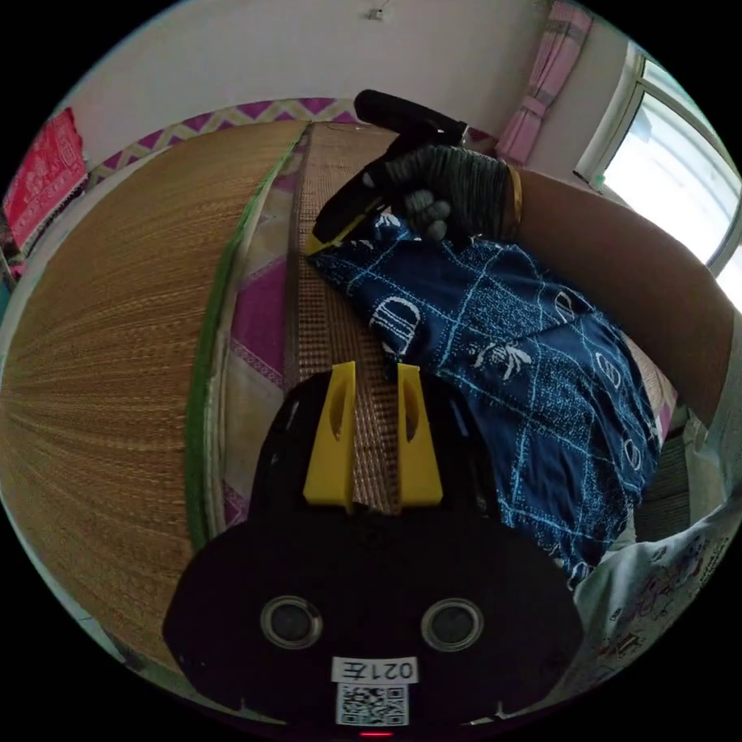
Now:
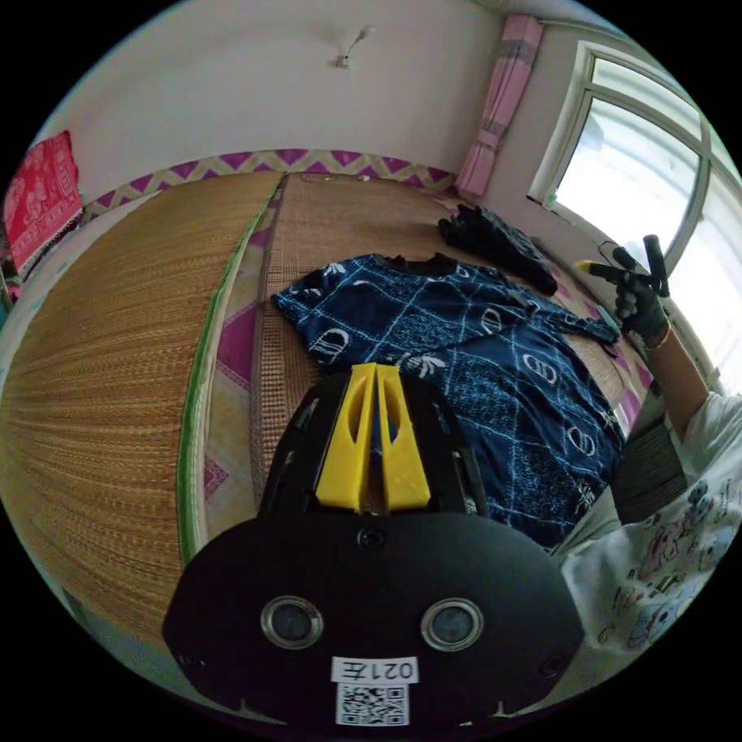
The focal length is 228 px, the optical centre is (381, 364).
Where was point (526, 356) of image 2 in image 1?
[598, 355]
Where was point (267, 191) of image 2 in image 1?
[291, 138]
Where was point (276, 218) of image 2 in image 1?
[305, 162]
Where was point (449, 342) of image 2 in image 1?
[531, 329]
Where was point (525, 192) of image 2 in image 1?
[572, 167]
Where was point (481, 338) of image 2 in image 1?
[557, 327]
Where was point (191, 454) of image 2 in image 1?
[203, 487]
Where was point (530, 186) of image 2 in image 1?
[578, 162]
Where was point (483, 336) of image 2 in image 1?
[560, 325]
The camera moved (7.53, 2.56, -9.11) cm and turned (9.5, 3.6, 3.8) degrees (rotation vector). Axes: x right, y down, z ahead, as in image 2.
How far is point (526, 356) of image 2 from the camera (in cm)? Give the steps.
Same point in image 1: (598, 355)
Lens distortion: too large to triangulate
Depth by eye ≈ 42.1 cm
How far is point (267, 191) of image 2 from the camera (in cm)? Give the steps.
Same point in image 1: (291, 138)
Lens distortion: too large to triangulate
Depth by eye ≈ 83.8 cm
